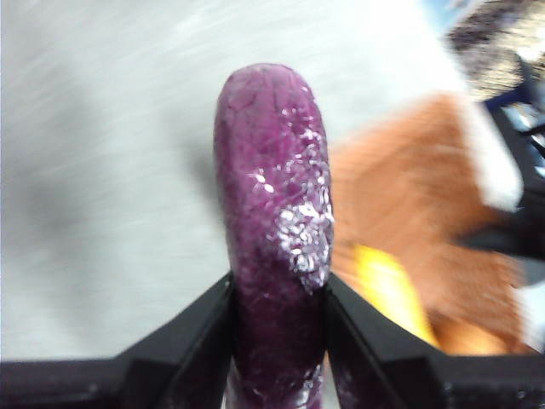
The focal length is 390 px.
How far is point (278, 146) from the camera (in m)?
0.10
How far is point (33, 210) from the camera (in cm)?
29.9
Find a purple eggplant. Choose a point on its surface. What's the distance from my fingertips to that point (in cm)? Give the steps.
Where the fingertips would meet: at (278, 283), depth ≈ 13.3 cm
Purple eggplant: at (269, 135), depth ≈ 10.2 cm
Ahead = object depth − fingertip depth = 10.2 − 13.3 = -3.1 cm
Right of the fingertips ≈ -0.2 cm
Down from the fingertips ≈ -4.5 cm
Distance = √(ahead² + right² + down²) = √((-3.1)² + (-0.2)² + (-4.5)²) = 5.5 cm
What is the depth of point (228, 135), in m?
0.10
